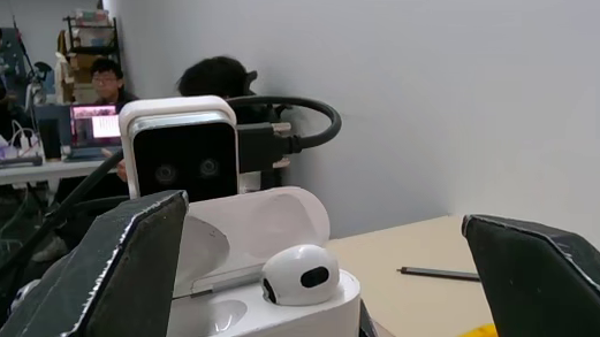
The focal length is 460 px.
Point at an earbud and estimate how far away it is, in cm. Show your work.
Position in the image: (298, 275)
Edge pixels: (261, 275), (339, 275)
Size in pixels = 339 − 261 = 78 px
True size ≈ 2.3 cm
Depth = focal length × true size / size in pixels = 460 × 2.3 / 78 = 13.6 cm
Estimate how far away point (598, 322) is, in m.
0.062
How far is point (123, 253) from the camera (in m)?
0.066
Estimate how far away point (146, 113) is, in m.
0.175
